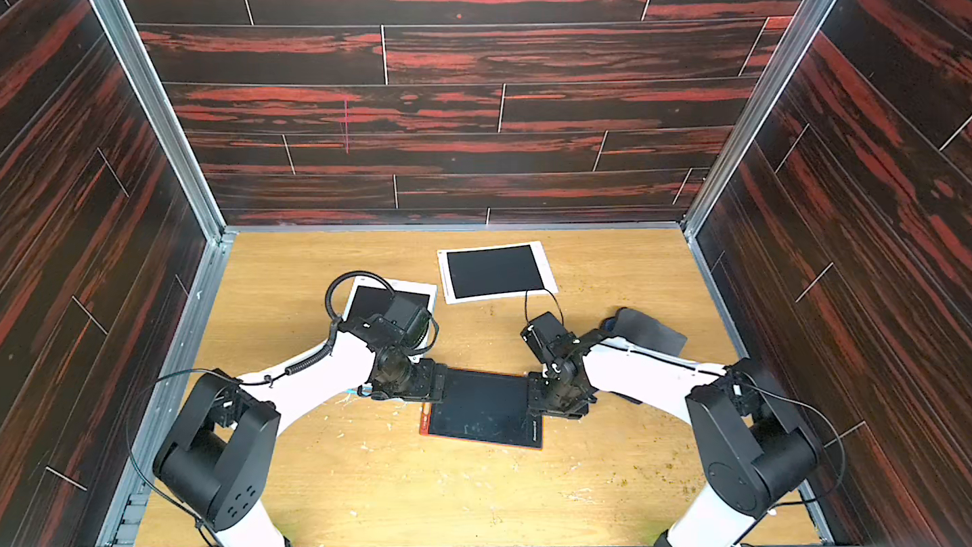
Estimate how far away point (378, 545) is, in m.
0.786
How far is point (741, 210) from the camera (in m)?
1.067
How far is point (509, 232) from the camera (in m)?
1.231
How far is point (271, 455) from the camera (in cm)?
48.2
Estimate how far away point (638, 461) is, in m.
0.873
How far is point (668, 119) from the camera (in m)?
1.021
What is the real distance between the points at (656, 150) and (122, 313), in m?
1.116
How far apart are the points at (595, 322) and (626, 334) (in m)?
0.086
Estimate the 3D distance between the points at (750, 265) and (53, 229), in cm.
126.5
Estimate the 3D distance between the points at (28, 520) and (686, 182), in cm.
136.6
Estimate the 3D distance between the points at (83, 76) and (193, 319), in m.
0.517
